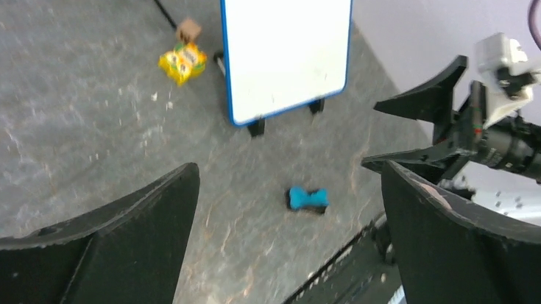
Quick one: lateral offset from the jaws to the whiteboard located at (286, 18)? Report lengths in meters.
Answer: Left 0.005 m
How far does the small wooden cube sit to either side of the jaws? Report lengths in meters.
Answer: Left 0.165 m
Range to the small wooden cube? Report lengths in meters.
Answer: 0.519 m
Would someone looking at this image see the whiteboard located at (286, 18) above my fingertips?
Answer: Yep
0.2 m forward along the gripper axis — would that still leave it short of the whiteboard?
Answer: Yep
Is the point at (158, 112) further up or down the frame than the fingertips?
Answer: Up
